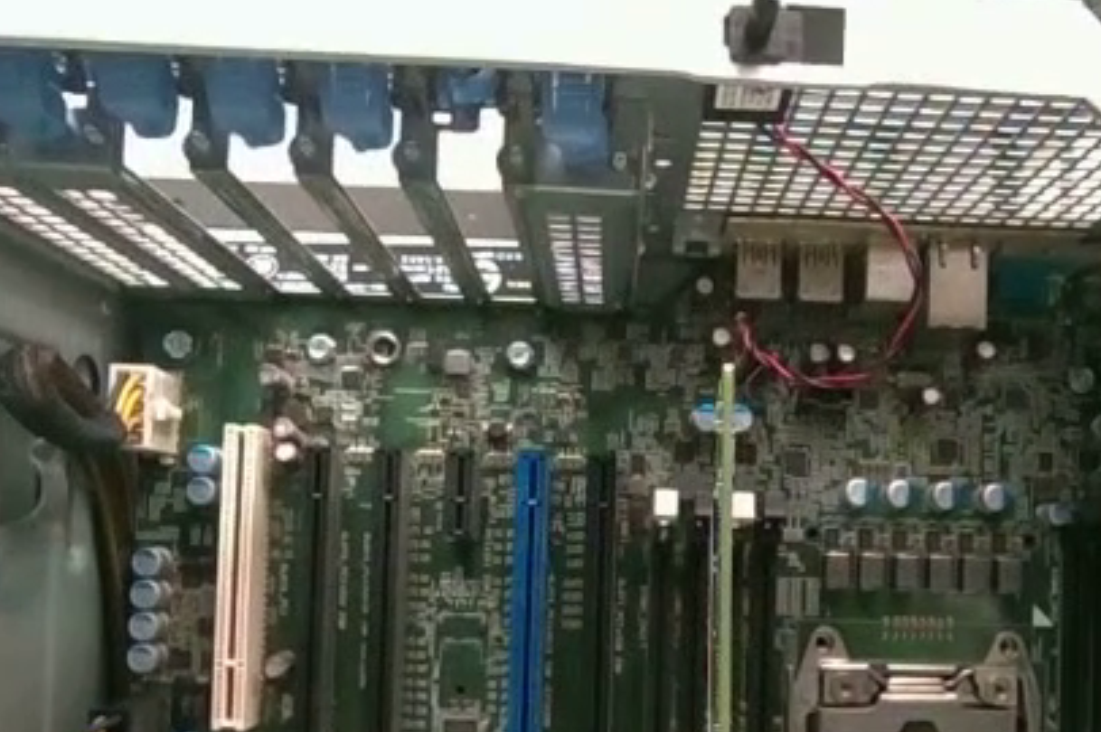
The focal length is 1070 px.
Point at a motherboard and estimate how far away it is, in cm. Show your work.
Position in the image: (448, 627)
Endpoints: (171, 709), (1059, 661)
Size in pixels = sqrt((1059 - 171)^2 + (709 - 661)^2) = 889 px
Actual size: about 26.2 cm
Depth = focal length * actual size / size in pixels = 1070 * 26.2 / 889 = 31.5 cm
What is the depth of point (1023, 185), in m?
0.26
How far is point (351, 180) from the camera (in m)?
0.21
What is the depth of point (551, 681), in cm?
31.5
